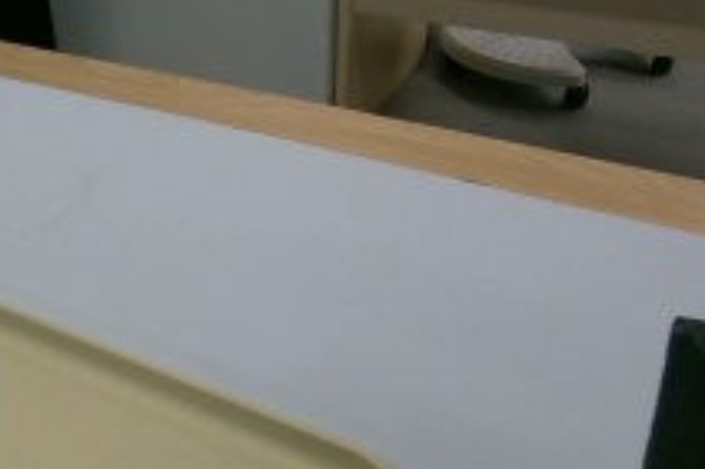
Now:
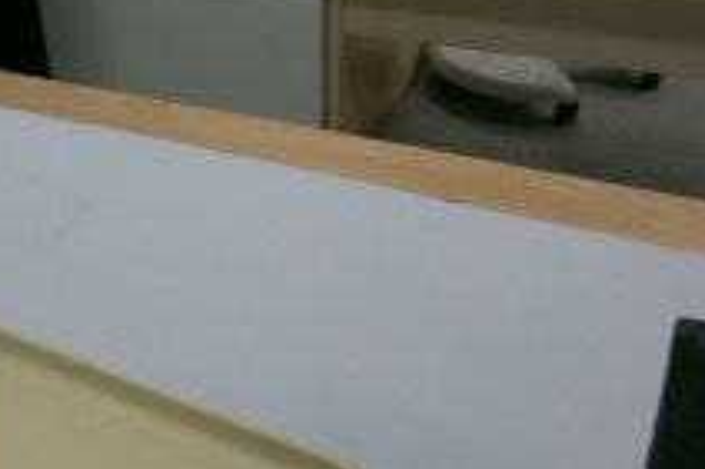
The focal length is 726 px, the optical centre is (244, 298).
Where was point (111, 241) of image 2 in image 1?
[121, 218]
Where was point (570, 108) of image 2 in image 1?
[580, 92]
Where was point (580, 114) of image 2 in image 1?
[590, 99]
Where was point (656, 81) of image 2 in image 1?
[668, 67]
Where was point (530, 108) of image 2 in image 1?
[539, 91]
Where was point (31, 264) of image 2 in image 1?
[39, 241]
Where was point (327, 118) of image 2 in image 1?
[334, 96]
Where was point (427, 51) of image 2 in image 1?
[436, 32]
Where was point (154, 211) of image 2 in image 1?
[166, 188]
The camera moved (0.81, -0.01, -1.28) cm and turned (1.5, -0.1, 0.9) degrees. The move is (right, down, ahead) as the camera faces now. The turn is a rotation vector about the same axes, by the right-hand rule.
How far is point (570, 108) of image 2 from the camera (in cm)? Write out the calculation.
Match in image 1: (580, 92)
Lens distortion: small
With the camera's turn undone = (580, 92) rotated by (-1.5, 0.1, -0.9) degrees = (576, 107)
Parallax in x = 576 − 570 = 6 px, too small to triangulate
Estimated depth ≈ 171.5 cm
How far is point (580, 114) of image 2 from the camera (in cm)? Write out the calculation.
Match in image 1: (590, 99)
Lens distortion: small
With the camera's turn undone = (590, 99) rotated by (-1.5, 0.1, -0.9) degrees = (586, 114)
Parallax in x = 586 − 580 = 6 px, too small to triangulate
Estimated depth ≈ 175.1 cm
